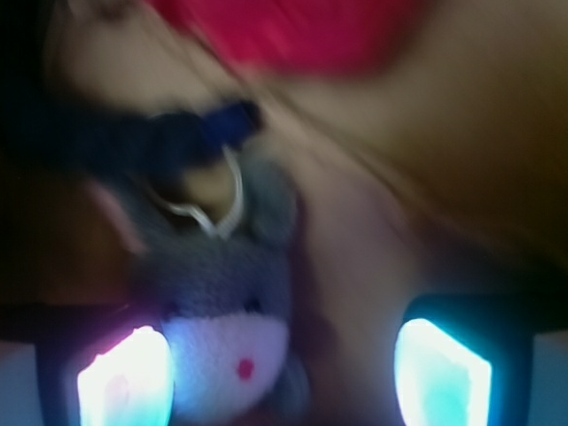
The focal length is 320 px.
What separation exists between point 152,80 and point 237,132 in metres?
0.029

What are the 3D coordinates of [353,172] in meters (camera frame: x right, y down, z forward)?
(0.019, -0.011, 0.086)

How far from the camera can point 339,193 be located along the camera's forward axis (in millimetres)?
87

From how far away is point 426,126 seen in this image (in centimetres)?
8.1

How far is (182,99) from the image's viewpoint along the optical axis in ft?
0.285

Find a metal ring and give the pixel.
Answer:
(210,197)

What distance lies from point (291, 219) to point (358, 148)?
0.026m

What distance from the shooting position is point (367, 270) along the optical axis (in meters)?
0.088

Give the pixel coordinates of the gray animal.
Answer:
(221, 311)

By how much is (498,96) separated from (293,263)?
6.8cm

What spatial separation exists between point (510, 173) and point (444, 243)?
0.025m

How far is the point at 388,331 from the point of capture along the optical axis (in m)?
0.089

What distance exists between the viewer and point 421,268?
0.087m

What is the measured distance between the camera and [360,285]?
0.089 m

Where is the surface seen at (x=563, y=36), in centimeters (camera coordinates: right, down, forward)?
(7.1, -4.5, 7.2)

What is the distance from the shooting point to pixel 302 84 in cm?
8.3
